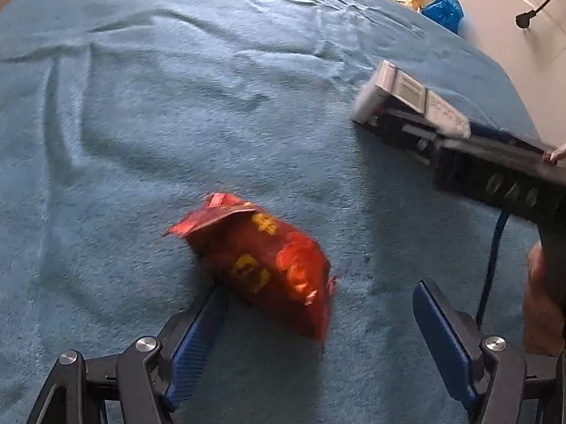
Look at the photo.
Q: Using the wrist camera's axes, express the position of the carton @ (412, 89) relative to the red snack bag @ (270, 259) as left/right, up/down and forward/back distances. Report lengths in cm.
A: 7.8cm right, 9.5cm up, 7.2cm forward
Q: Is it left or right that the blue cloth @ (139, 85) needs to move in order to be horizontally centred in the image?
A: right
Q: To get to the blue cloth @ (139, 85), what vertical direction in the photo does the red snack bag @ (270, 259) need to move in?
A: up
